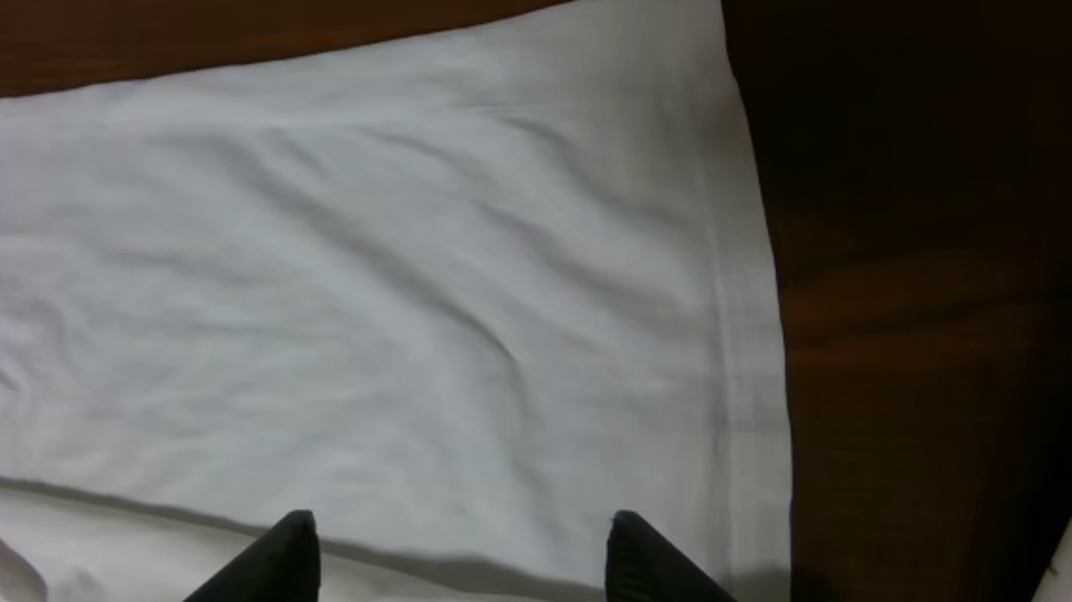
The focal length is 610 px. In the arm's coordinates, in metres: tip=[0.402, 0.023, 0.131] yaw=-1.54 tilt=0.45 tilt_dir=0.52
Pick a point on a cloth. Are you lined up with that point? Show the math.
Cloth: at (361, 282)
Spot straight below the gripper: (545, 416)
Error right in the image ≈ -0.073 m
Error up in the image ≈ 0.051 m
Image right, in the arm's axes = (cos(yaw), sin(yaw)) = (cos(-1.54), sin(-1.54)) = (0.031, -1.000)
Image up, in the arm's axes = (-sin(yaw), cos(yaw)) = (1.000, 0.031)
Move = error right × image right + error up × image up = -0.073 × (0.031, -1.000) + 0.051 × (1.000, 0.031) = (0.049, 0.075) m
Target = tip + move = (0.402, 0.023) + (0.049, 0.075) = (0.451, 0.098) m
Length of the move = √(0.049² + 0.075²) = 0.090 m
Lined up (within 0.02 m)? 0.090 ≥ 0.02, so no
